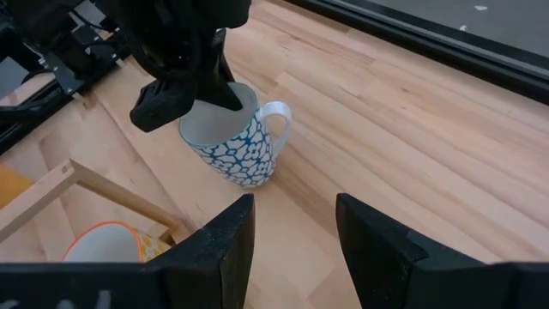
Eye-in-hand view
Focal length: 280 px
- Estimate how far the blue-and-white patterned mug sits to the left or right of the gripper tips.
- The left/right displacement of the blue-and-white patterned mug relative to the tool tip is 4.8 centimetres to the left.
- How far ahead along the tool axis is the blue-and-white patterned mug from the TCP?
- For the fingertips to be even with the blue-and-white patterned mug, the arm must advance 15.7 centimetres.
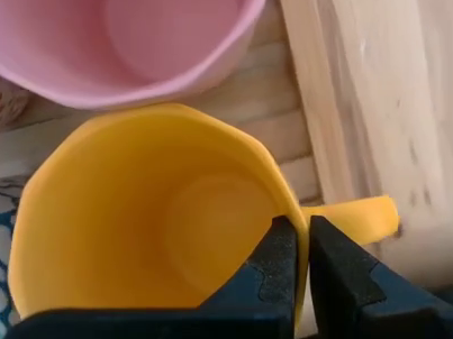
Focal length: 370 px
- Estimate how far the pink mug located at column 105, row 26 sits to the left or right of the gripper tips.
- The left/right displacement of the pink mug located at column 105, row 26 relative to the tool tip is 9.1 centimetres to the left.
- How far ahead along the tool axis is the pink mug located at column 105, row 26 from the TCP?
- For the fingertips to be even with the pink mug located at column 105, row 26, the arm must advance 9.6 centimetres.
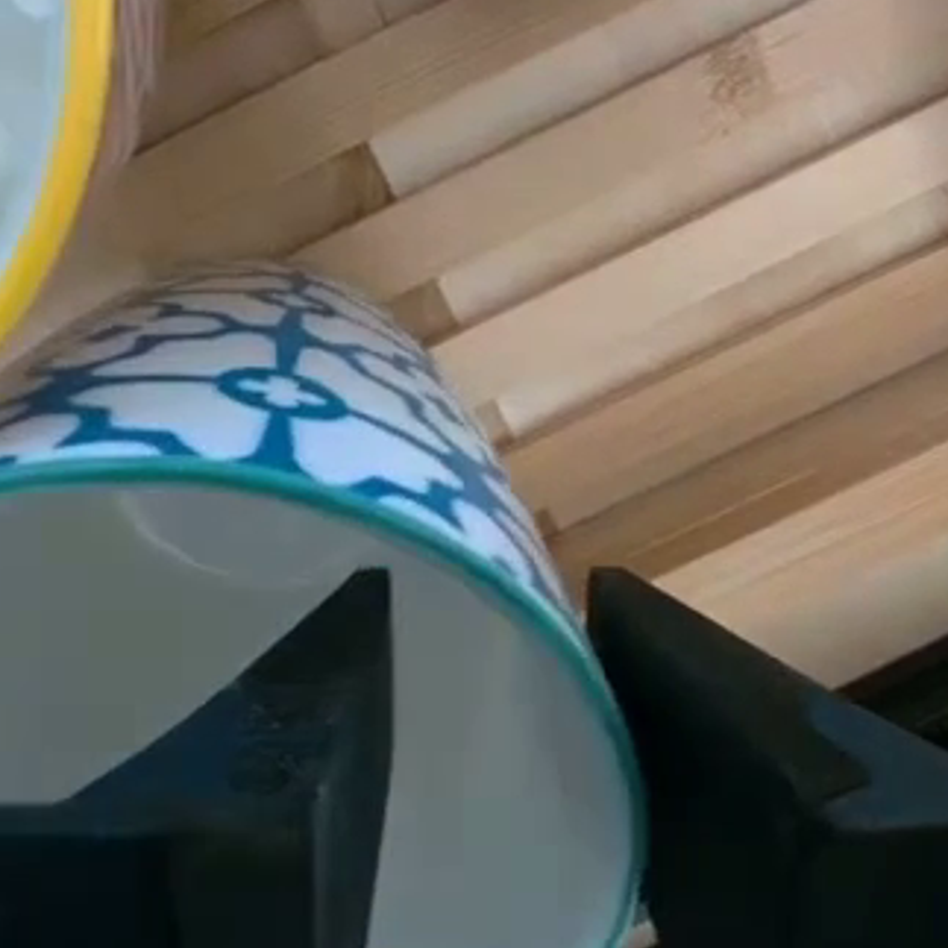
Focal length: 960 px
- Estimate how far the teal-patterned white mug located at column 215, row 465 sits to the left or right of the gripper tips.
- The left/right displacement of the teal-patterned white mug located at column 215, row 465 relative to the tool tip is 2.5 centimetres to the left.
